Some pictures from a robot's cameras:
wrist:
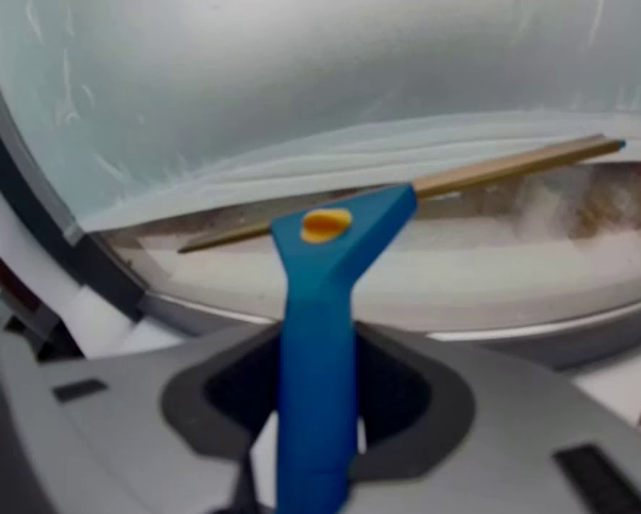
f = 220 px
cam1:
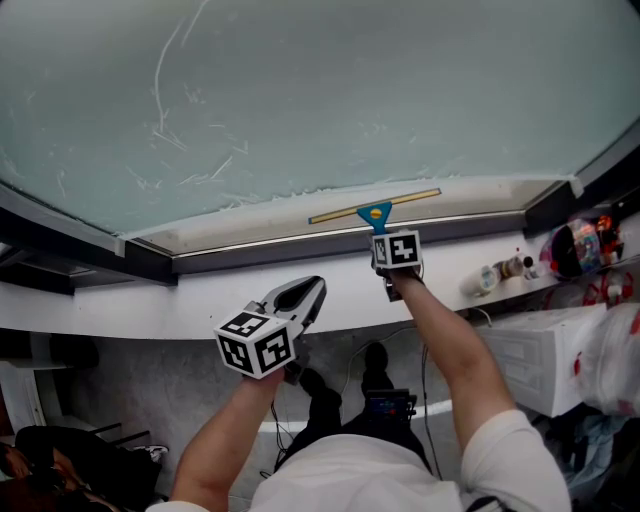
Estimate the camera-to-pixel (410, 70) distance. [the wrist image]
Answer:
92 mm.
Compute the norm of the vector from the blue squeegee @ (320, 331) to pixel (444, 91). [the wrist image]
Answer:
145 mm.
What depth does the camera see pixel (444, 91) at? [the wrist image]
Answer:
96 mm.
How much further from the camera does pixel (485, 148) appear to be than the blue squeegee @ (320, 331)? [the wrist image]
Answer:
43 mm.
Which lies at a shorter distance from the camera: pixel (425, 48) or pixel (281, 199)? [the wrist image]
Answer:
Pixel (425, 48).
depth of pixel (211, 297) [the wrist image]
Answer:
643 mm.
